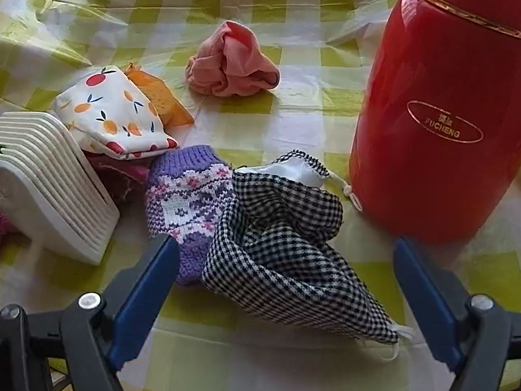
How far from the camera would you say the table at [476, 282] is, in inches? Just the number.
7.6
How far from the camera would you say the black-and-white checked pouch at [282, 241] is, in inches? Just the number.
6.0
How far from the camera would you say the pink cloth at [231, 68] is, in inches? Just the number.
12.6
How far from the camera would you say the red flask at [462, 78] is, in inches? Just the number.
5.5
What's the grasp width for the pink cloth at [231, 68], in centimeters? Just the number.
8.3
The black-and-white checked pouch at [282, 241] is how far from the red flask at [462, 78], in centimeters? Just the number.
12.4
